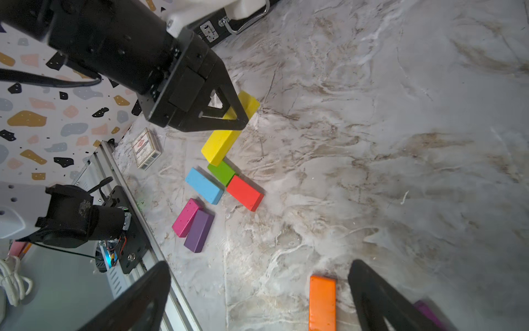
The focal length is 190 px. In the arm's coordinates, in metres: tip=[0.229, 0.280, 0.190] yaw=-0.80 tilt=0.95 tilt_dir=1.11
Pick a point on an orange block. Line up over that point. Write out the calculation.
Orange block: pixel (322, 300)
Spot straight below the gripper: (318, 259)
Error right in the image ~ 0.002 m
Error up in the image ~ -0.040 m
Image right, in the arm's axes = (cos(yaw), sin(yaw)) = (cos(-0.80), sin(-0.80)) = (0.697, -0.717)
Image up, in the arm's axes = (-sin(yaw), cos(yaw)) = (0.717, 0.697)
Move = error right * image right + error up * image up = 0.002 * (0.697, -0.717) + (-0.040) * (0.717, 0.697) = (-0.027, -0.029) m
Target = tip + move = (0.229, 0.280) + (-0.027, -0.029) = (0.202, 0.251) m
Length of the move = sqrt((-0.027)**2 + (-0.029)**2) = 0.040 m
Lined up to begin with (within 0.02 m)? 0.040 >= 0.02, so no
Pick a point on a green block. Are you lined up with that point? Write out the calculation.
Green block: pixel (226, 171)
Spot straight below the gripper: (318, 259)
Error right in the image ~ -0.138 m
Error up in the image ~ 0.126 m
Image right, in the arm's axes = (cos(yaw), sin(yaw)) = (cos(-0.80), sin(-0.80)) = (0.697, -0.717)
Image up, in the arm's axes = (-sin(yaw), cos(yaw)) = (0.717, 0.697)
Move = error right * image right + error up * image up = -0.138 * (0.697, -0.717) + 0.126 * (0.717, 0.697) = (-0.006, 0.187) m
Target = tip + move = (0.229, 0.280) + (-0.006, 0.187) = (0.223, 0.467) m
Length of the move = sqrt((-0.006)**2 + 0.187**2) = 0.187 m
Lined up (within 0.02 m)? 0.187 >= 0.02, so no
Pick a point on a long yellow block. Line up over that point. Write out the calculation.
Long yellow block: pixel (221, 140)
Spot straight below the gripper: (318, 259)
Error right in the image ~ -0.080 m
Error up in the image ~ 0.119 m
Image right, in the arm's axes = (cos(yaw), sin(yaw)) = (cos(-0.80), sin(-0.80)) = (0.697, -0.717)
Image up, in the arm's axes = (-sin(yaw), cos(yaw)) = (0.717, 0.697)
Move = error right * image right + error up * image up = -0.080 * (0.697, -0.717) + 0.119 * (0.717, 0.697) = (0.030, 0.140) m
Target = tip + move = (0.229, 0.280) + (0.030, 0.140) = (0.259, 0.420) m
Length of the move = sqrt(0.030**2 + 0.140**2) = 0.143 m
Lined up to begin with (within 0.02 m)? 0.143 >= 0.02, so no
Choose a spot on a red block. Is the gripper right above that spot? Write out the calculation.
Red block: pixel (243, 192)
Spot straight below the gripper: (318, 259)
Error right in the image ~ -0.104 m
Error up in the image ~ 0.088 m
Image right, in the arm's axes = (cos(yaw), sin(yaw)) = (cos(-0.80), sin(-0.80)) = (0.697, -0.717)
Image up, in the arm's axes = (-sin(yaw), cos(yaw)) = (0.717, 0.697)
Move = error right * image right + error up * image up = -0.104 * (0.697, -0.717) + 0.088 * (0.717, 0.697) = (-0.009, 0.136) m
Target = tip + move = (0.229, 0.280) + (-0.009, 0.136) = (0.220, 0.416) m
Length of the move = sqrt((-0.009)**2 + 0.136**2) = 0.136 m
Lined up (within 0.02 m)? 0.136 >= 0.02, so no
